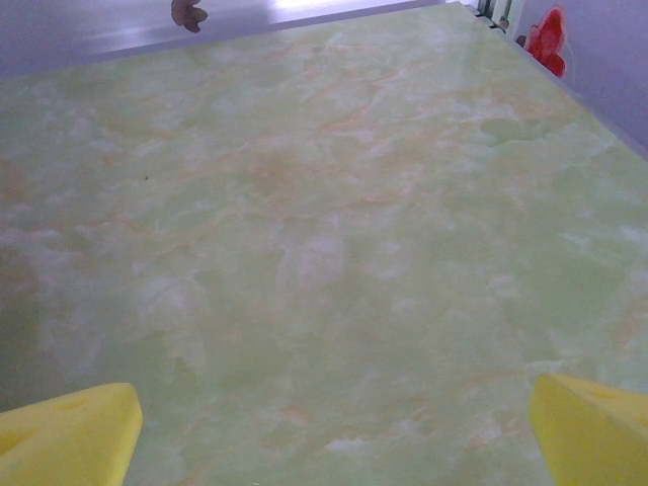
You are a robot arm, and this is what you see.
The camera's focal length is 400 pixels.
| the surface at (201,132) / the surface at (151,37) distance | 17.8 cm. |
| the surface at (386,77) / the surface at (433,214) distance | 14.6 cm. |
| the surface at (102,108) / the surface at (129,195) distance | 11.5 cm. |
| sensor-to-surface at (129,195) distance | 23.9 cm. |
